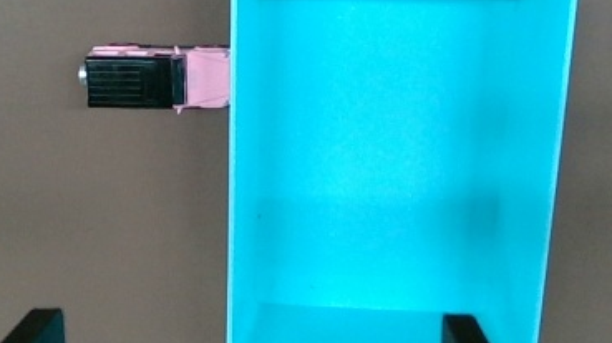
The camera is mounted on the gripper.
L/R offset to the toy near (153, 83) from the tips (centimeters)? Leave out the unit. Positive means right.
-10.6

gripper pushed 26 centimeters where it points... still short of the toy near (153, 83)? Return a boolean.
True

